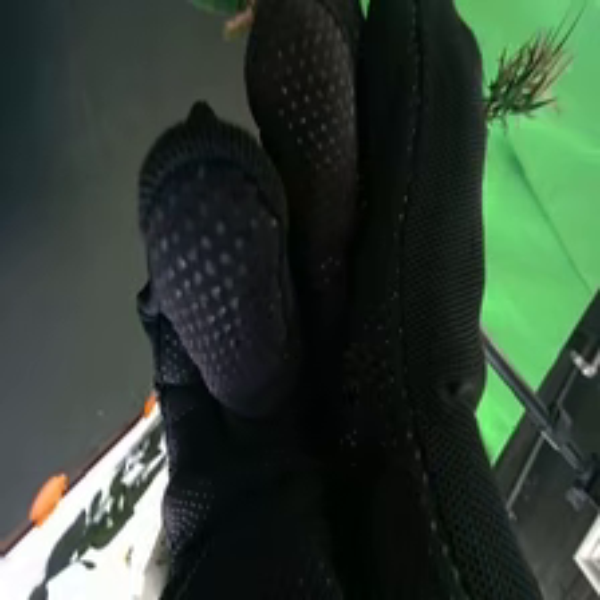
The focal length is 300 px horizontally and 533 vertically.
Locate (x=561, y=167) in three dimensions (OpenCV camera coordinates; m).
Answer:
(0.968, -0.274, 1.125)

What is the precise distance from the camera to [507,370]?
465 mm

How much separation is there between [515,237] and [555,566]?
1.05 meters

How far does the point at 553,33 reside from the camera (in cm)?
103.5

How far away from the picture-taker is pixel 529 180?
3.757 ft

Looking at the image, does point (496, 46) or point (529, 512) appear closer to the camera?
point (496, 46)

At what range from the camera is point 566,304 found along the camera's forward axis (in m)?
1.15

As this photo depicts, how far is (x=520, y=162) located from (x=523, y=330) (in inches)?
14.40

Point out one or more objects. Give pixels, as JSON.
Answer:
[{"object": "green tuft", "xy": [526, 76]}]

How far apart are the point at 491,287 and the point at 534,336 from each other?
19.3 cm

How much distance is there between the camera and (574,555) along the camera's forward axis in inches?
57.46

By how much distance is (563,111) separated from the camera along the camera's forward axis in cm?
107.3

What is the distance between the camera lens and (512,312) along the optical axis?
46.10 inches

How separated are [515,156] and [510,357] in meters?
0.44

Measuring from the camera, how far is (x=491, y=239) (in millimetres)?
1168

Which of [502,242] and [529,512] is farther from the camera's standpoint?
[529,512]

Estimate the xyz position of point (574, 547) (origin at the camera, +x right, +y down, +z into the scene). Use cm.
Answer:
(132.5, 68.9, 146.9)
